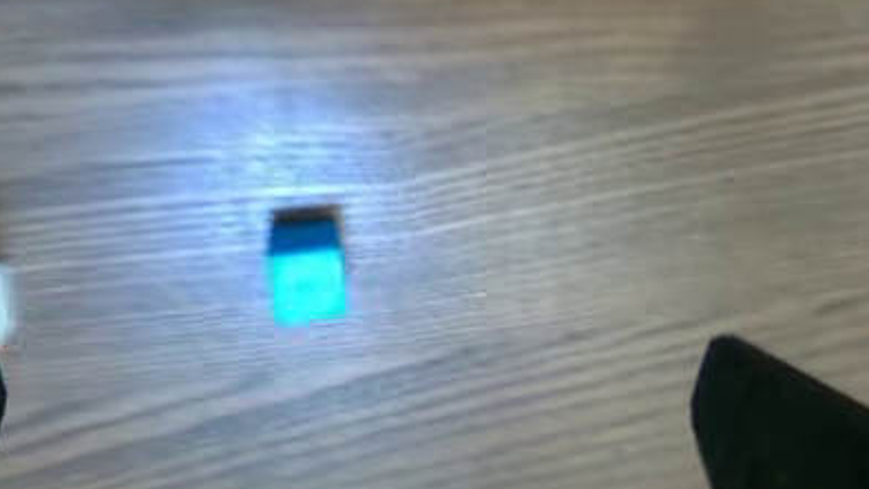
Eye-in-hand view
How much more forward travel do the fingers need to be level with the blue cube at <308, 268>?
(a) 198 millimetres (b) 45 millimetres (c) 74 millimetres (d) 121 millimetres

d

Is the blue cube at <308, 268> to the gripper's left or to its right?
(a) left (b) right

a

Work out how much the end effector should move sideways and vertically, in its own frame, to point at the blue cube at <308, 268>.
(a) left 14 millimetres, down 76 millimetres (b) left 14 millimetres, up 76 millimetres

a

